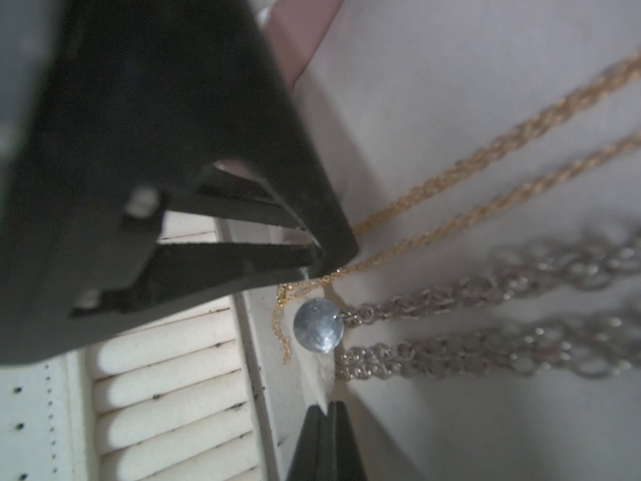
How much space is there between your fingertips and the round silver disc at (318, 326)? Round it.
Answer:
0.03 m
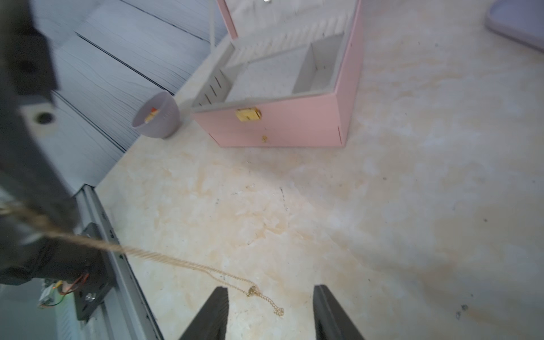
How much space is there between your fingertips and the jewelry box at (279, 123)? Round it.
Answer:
0.19 m
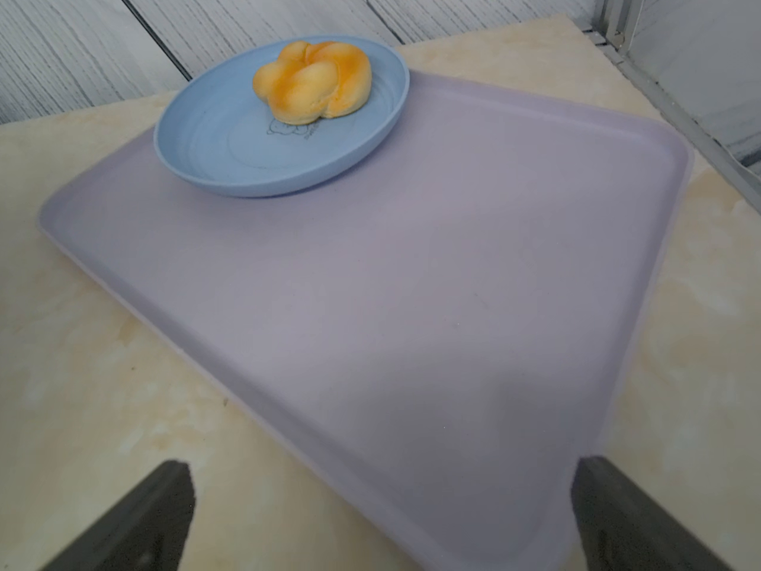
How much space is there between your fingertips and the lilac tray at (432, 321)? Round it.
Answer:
0.10 m
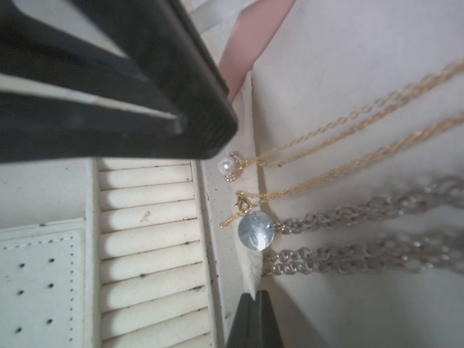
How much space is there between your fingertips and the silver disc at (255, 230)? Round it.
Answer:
0.03 m
